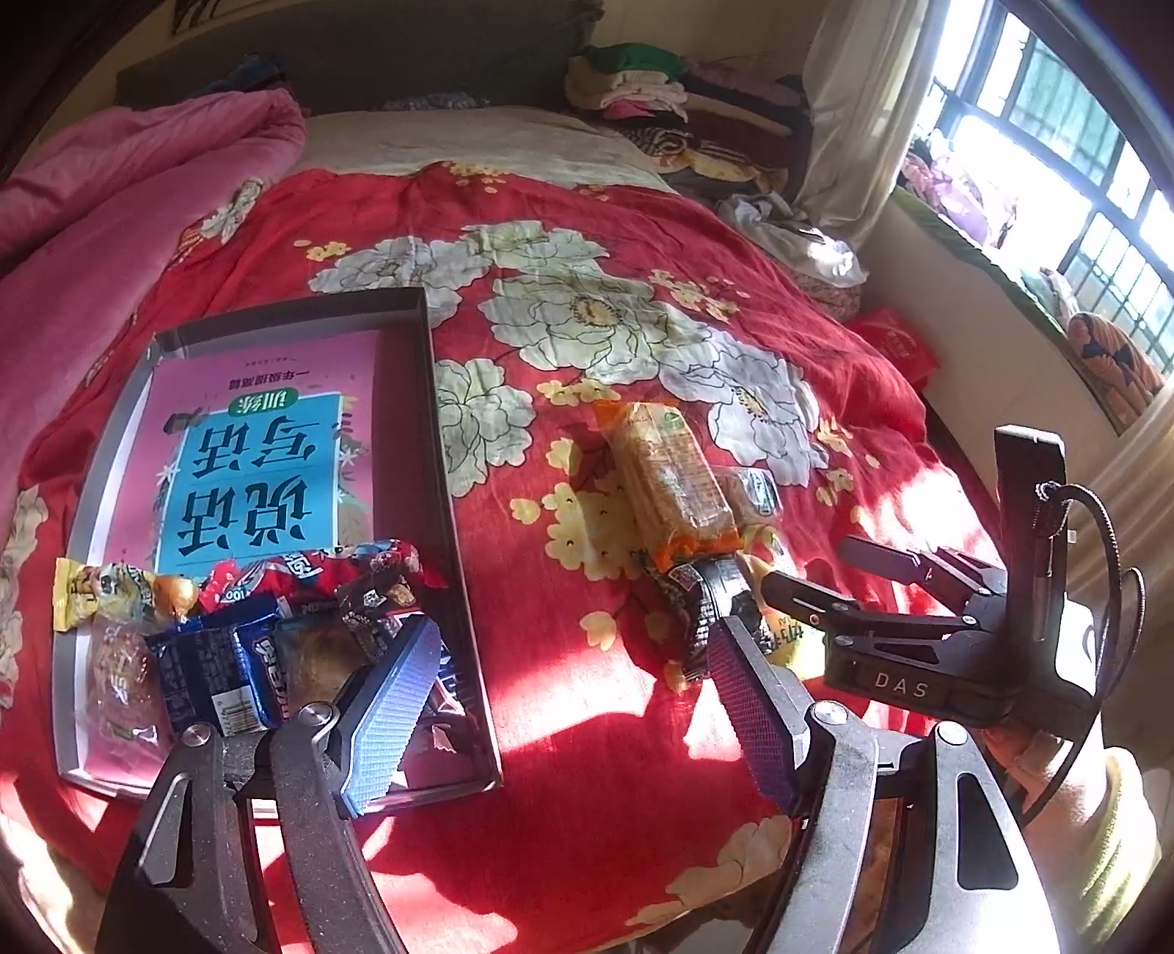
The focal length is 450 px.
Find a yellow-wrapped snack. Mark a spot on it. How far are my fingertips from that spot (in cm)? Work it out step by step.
Where the fingertips would meet: pixel (577, 621), depth ≈ 13.1 cm
Yellow-wrapped snack: pixel (674, 494), depth ≈ 21.7 cm
Forward = object depth − fingertip depth = 21.7 − 13.1 = 8.6 cm
Right of the fingertips ≈ 4.7 cm
Down from the fingertips ≈ -3.9 cm
Total distance = √(forward² + right² + down²) = √(8.6² + 4.7² + (-3.9)²) = 10.5 cm
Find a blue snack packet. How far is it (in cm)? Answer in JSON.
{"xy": [221, 674], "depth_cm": 12.4}
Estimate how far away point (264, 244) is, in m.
0.328
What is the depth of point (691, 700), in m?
0.192
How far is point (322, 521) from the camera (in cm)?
20.1
